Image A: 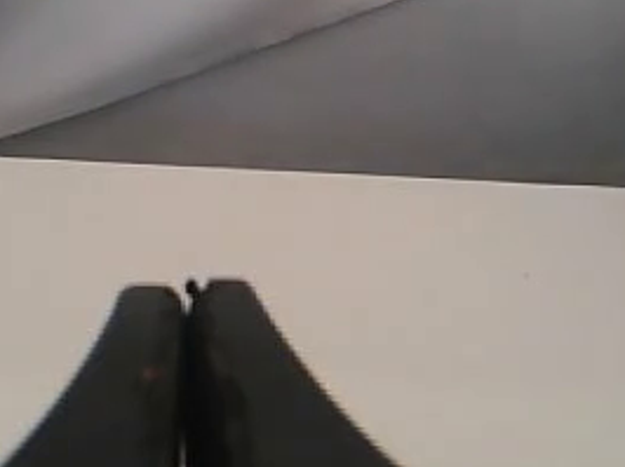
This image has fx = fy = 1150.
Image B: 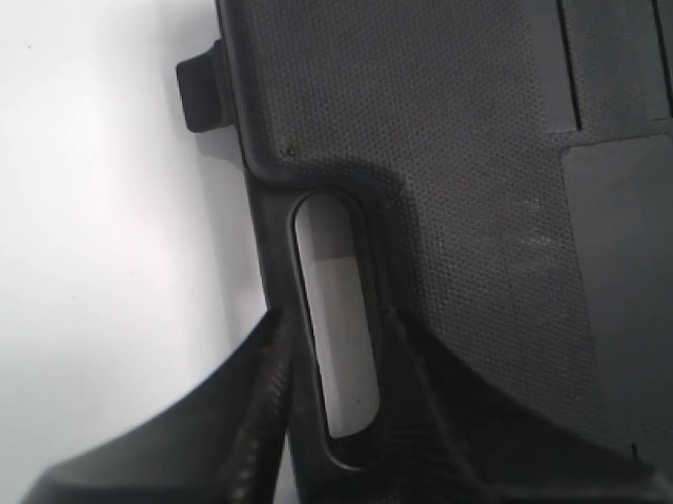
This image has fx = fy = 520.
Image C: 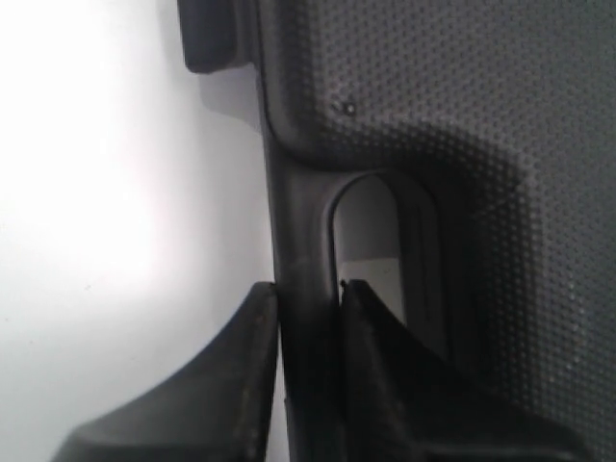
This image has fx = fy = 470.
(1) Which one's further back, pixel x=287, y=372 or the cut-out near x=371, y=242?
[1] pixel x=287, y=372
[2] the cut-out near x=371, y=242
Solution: 2
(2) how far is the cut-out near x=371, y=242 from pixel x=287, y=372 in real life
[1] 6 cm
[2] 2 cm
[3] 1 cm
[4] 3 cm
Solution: 1
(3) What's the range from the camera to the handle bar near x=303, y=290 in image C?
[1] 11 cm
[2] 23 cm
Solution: 1
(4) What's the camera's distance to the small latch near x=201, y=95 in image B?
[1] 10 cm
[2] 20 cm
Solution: 2
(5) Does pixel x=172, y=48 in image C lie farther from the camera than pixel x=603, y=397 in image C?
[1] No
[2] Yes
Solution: 2
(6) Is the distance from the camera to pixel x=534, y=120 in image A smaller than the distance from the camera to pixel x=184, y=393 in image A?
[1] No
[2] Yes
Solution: 1
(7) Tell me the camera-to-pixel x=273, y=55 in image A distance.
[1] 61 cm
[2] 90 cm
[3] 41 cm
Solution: 2
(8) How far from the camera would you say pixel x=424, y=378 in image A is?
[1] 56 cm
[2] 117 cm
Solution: 1
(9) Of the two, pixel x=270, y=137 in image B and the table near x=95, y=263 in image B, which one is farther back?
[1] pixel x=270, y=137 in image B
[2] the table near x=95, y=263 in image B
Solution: 2
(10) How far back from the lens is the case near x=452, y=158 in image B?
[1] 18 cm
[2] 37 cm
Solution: 1
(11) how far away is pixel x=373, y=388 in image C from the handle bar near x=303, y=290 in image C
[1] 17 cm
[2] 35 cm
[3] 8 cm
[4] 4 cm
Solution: 4
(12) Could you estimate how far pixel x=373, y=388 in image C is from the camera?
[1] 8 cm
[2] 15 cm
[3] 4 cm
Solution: 1
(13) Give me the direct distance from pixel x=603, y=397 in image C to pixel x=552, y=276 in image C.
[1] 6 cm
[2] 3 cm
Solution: 2
